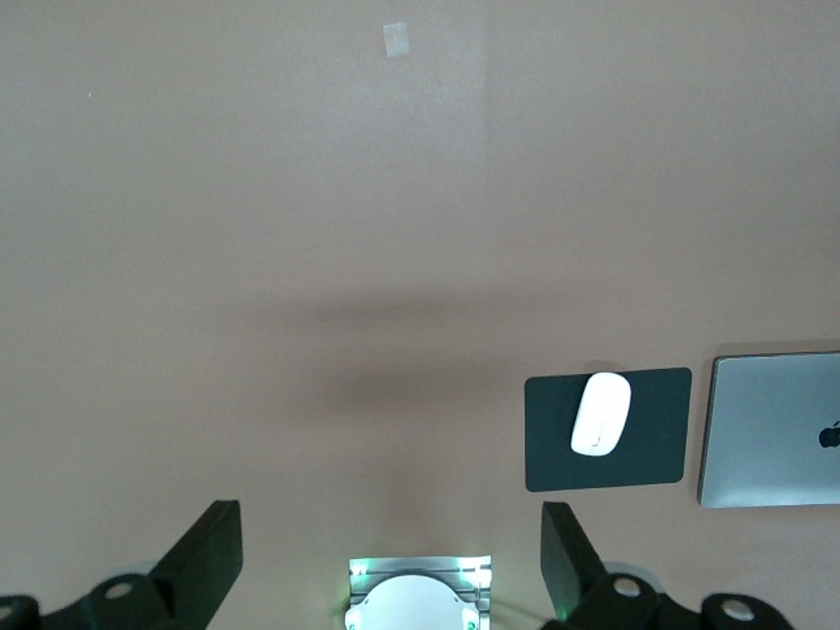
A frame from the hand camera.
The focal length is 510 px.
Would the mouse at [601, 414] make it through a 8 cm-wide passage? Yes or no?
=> Yes.
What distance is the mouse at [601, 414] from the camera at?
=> About 62.4 cm.
